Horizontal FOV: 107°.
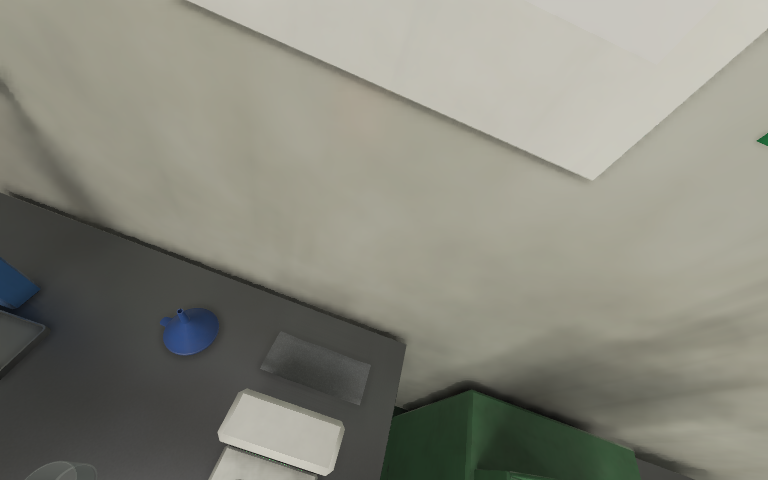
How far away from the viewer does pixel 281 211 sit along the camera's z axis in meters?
0.570

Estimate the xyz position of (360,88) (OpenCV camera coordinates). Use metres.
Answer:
(-0.029, -0.188, 0.357)

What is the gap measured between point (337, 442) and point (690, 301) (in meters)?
0.645

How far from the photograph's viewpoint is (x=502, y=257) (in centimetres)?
51.4

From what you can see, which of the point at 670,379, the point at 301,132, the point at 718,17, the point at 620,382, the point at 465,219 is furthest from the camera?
the point at 620,382

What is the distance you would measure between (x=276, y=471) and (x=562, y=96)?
0.787m

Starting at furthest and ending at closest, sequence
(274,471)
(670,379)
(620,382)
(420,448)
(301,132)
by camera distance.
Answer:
(420,448), (620,382), (670,379), (274,471), (301,132)

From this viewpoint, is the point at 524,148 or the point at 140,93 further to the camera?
the point at 140,93

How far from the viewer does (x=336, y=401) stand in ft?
2.322

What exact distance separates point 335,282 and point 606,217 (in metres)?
0.558

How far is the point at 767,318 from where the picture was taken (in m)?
0.469

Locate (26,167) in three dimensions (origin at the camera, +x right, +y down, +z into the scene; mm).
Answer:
(-846, -172, 679)

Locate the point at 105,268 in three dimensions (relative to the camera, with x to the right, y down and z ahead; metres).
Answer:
(-0.707, 0.072, 0.729)

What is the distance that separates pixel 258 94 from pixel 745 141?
56.9cm

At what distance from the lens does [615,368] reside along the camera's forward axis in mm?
700

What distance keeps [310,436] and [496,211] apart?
0.485 meters

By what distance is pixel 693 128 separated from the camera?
303 millimetres

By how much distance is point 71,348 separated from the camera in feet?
2.030

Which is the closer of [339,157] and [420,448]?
[339,157]

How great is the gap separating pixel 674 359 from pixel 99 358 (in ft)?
4.063

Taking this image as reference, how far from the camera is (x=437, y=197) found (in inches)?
17.77

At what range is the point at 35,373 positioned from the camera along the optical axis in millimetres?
580
